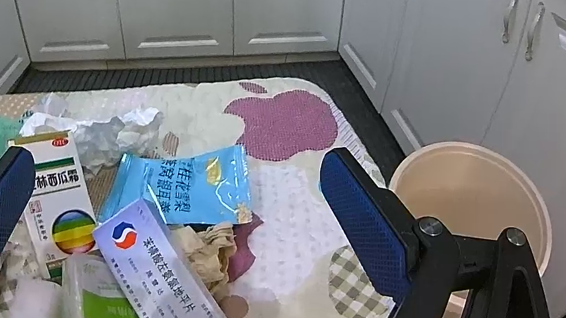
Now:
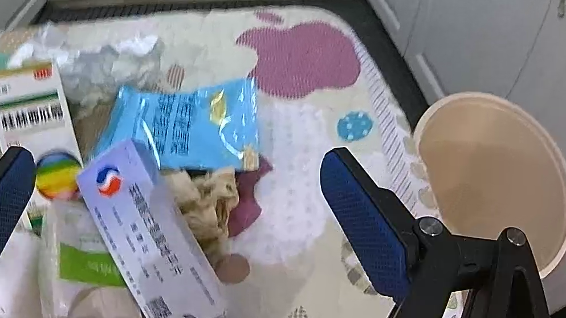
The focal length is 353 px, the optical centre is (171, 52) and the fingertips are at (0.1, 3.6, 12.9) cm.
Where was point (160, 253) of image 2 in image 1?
[173, 294]
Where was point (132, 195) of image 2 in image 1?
[146, 247]
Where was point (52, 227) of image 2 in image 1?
[74, 276]
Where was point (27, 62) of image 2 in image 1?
[43, 130]
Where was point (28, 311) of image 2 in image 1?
out of view
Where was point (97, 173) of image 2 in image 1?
[113, 229]
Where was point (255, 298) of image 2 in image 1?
out of view
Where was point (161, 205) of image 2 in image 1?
[173, 254]
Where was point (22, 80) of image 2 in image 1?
[40, 147]
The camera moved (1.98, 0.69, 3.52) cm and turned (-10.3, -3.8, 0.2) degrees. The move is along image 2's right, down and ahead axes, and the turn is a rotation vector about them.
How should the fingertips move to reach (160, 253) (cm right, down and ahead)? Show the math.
Same point in image 1: (173, 294)
Lens distortion: too large to triangulate
Depth ≈ 16.2 cm
Right of the camera ≈ -0.6 cm
Down from the camera ≈ 10.5 cm
From the fingertips = (right, down, depth) - fingertips = (-0.6, 10.5, 16.2) - (0.1, 3.6, 12.9) = (-0.7, 6.9, 3.3) cm
Between the fingers? no
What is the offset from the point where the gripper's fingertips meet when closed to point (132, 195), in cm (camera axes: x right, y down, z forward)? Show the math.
Same point in image 1: (146, 247)
Lens distortion: large, but it has little effect on this depth
Without the rotation = (146, 247) rotated by (10.3, 3.8, -0.2) degrees = (171, 171)
Shift in x = 171 - 132 = 39 px
Pixels from centre = 171 - 171 = 0 px
Depth = (focal length × move right - pixels from centre × move ahead) / shift = (353 × 1.98 - 0 × 3.52) / 39 = (698.94 - 0) / 39 = 698.94 / 39 = 17.9 cm
Right of the camera ≈ -2.1 cm
Down from the camera ≈ 7.7 cm
From the fingertips = (right, down, depth) - fingertips = (-2.1, 7.7, 17.9) - (0.1, 3.6, 12.9) = (-2.2, 4.1, 5.0) cm
Between the fingers? no
